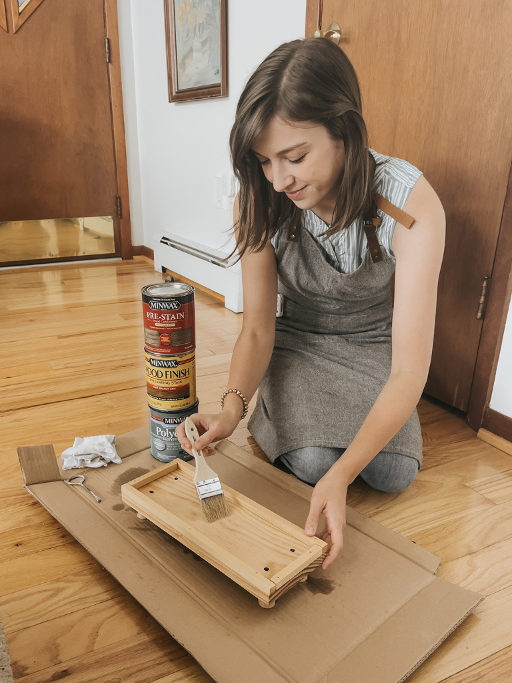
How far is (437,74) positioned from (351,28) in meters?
0.35

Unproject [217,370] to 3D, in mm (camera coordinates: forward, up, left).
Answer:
(1654, -85, 114)

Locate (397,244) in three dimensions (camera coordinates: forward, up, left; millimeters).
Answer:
(981, 171, -250)

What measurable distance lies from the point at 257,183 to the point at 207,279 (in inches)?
55.2

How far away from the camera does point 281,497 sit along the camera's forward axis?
1022mm

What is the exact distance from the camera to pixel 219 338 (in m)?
1.92

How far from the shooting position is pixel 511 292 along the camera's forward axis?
1.21 meters

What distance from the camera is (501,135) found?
1.18 meters

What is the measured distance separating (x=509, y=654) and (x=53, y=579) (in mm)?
658

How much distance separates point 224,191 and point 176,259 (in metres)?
0.46

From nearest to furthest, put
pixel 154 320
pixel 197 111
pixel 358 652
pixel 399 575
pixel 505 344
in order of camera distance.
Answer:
pixel 358 652, pixel 399 575, pixel 154 320, pixel 505 344, pixel 197 111

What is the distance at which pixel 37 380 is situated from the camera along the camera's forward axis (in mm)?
1561

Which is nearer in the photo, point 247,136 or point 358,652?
point 358,652

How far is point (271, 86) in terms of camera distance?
828 millimetres

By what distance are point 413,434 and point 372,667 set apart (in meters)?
0.49

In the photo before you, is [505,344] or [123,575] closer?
[123,575]

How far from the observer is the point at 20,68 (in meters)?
2.63

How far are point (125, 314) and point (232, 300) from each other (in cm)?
42

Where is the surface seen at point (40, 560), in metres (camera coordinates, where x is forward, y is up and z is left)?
(0.89, -0.35, 0.34)

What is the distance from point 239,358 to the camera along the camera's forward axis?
1111mm

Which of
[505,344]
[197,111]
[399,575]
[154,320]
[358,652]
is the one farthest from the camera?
[197,111]

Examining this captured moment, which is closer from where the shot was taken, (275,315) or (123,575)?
(123,575)

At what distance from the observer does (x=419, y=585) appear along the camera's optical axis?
82 cm
